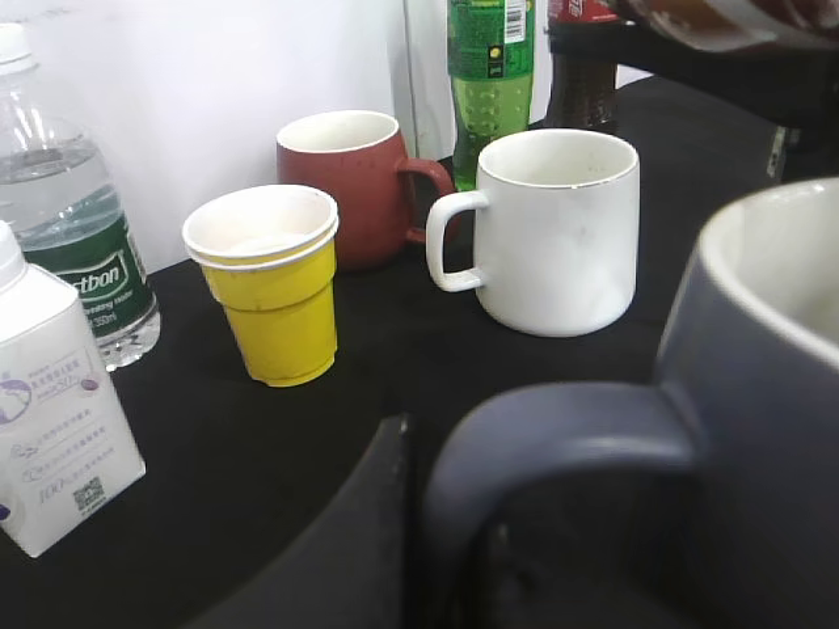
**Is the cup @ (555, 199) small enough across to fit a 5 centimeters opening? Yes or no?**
no

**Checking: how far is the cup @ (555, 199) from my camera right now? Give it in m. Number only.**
0.304

